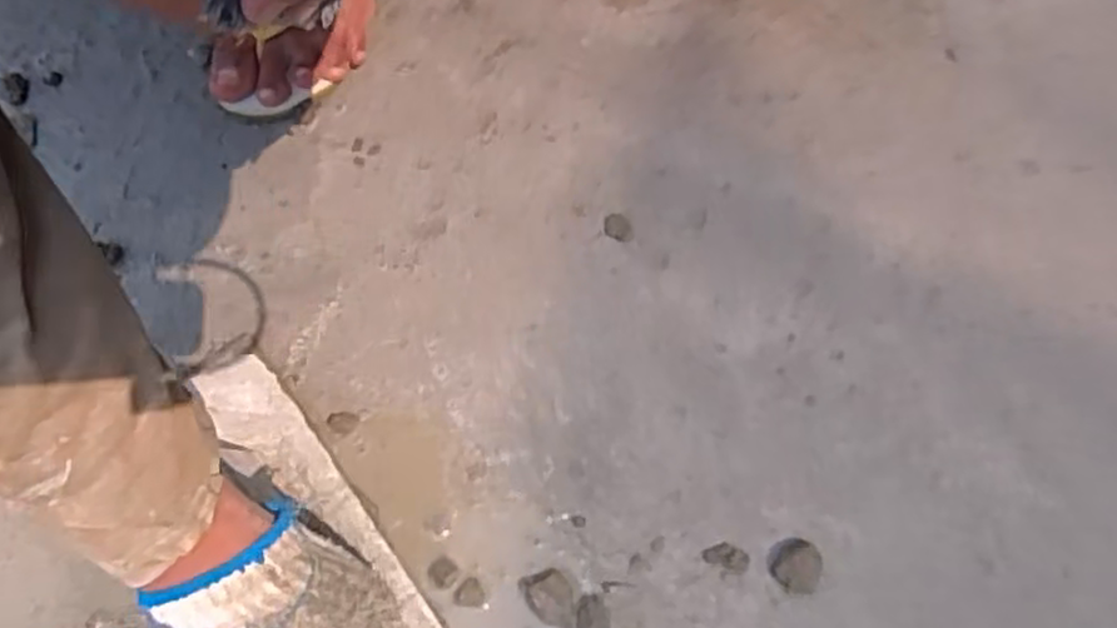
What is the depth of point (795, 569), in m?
0.49
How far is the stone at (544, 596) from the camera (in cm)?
48.3
